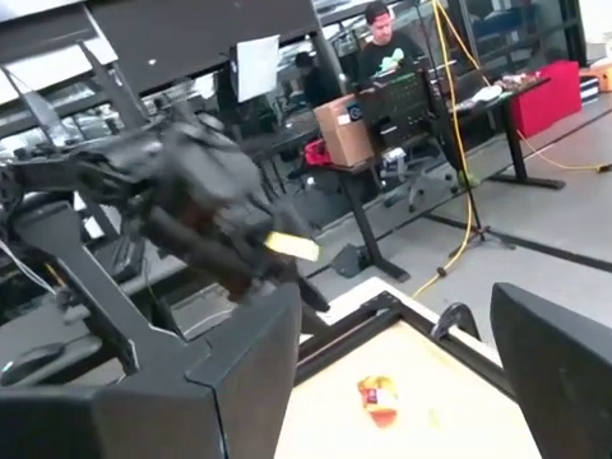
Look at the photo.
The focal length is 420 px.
the orange candy packet @ (375, 386) width (real) - 4.6 cm
the orange candy packet @ (375, 386) overall length - 6.7 cm
the orange candy packet @ (375, 386) distance from viewpoint - 56.1 cm
